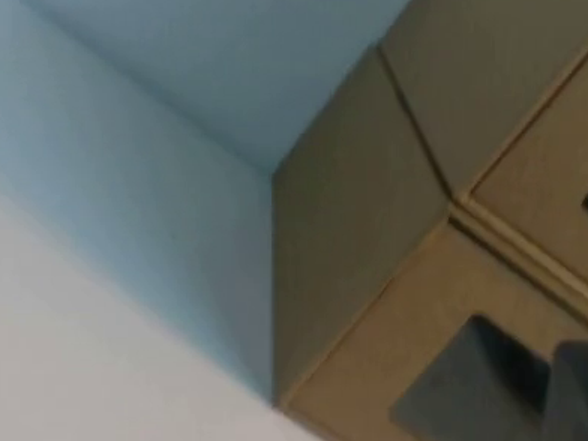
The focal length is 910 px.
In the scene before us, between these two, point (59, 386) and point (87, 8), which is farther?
point (87, 8)

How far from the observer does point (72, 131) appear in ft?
1.65

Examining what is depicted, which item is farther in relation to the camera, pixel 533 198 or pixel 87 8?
pixel 87 8

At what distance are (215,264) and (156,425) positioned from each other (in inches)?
5.92

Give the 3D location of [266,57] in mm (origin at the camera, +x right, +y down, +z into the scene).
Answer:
(-19, -112, 627)

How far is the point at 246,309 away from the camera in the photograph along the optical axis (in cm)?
47.7

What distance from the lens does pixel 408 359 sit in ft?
1.33

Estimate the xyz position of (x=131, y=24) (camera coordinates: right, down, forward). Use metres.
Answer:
(-0.108, -0.131, 0.608)

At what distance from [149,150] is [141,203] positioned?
0.07 meters

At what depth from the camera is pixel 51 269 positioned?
0.39 m

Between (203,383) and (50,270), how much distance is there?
81 mm

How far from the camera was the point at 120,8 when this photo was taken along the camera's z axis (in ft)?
1.97

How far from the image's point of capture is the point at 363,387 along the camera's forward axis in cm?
41.0

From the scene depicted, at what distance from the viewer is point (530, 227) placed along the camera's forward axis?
37.4 centimetres

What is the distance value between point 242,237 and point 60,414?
0.760ft

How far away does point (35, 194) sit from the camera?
426 mm

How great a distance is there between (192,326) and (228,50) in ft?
0.84

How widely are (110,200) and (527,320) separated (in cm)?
21.5

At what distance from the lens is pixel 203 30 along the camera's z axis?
0.61 m

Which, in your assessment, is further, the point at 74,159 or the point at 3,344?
the point at 74,159

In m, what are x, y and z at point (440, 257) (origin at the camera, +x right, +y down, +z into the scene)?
(0.061, 0.015, 0.381)
